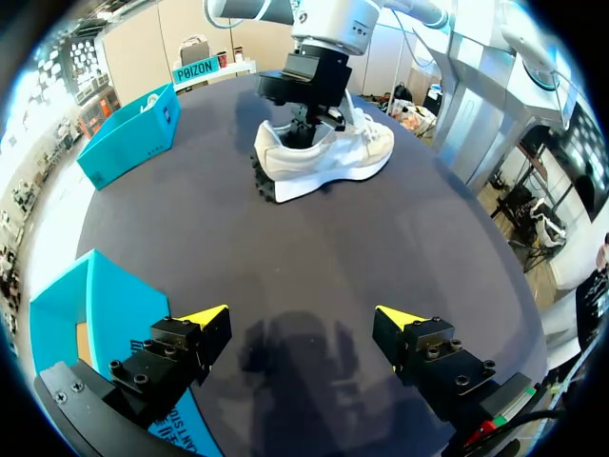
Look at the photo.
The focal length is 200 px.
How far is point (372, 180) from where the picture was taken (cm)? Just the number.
34.9
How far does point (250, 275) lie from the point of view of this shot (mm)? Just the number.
254
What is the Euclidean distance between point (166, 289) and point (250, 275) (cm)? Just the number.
13.4
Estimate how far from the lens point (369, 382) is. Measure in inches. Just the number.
7.1
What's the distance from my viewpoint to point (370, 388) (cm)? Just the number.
17.6
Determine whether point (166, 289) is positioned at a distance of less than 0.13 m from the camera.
no
